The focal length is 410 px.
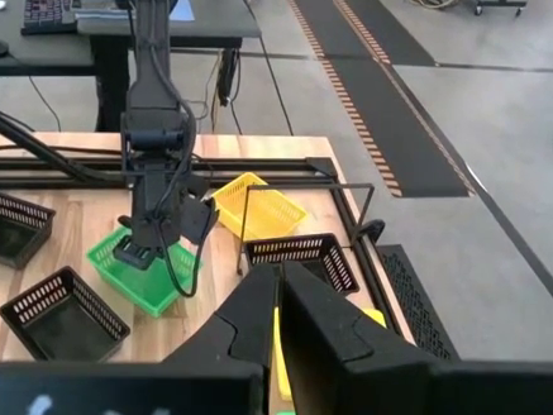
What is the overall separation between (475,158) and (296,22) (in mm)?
2119

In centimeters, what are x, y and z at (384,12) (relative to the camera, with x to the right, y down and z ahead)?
(111.8, -205.6, 439.3)

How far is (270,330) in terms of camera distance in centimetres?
6.7

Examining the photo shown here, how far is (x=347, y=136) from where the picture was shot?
8.664ft

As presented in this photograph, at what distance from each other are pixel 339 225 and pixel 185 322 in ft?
1.21

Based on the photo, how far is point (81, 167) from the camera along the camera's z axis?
77.0 cm

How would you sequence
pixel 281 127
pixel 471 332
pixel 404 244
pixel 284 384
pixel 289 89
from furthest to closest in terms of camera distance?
pixel 289 89, pixel 281 127, pixel 404 244, pixel 471 332, pixel 284 384

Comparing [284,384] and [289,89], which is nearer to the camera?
[284,384]

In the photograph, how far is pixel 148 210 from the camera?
0.46m

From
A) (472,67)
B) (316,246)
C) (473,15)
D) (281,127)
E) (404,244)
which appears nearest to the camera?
(316,246)

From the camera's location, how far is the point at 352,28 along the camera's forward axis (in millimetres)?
3942

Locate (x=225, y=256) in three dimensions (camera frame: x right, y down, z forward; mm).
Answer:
(-93, 88, 734)

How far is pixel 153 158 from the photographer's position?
47.9cm

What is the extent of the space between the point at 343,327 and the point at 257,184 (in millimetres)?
755

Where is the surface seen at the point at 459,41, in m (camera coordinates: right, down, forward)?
(1.758, -1.608, 4.097)

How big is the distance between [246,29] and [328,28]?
304.0 centimetres

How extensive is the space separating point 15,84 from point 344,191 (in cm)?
242.1

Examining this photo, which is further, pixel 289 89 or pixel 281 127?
pixel 289 89

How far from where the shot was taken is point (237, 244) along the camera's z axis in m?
0.76

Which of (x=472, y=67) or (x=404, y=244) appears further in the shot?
(x=472, y=67)

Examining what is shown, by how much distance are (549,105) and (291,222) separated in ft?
11.28

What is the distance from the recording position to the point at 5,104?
2230mm

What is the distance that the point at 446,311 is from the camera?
1.81 m
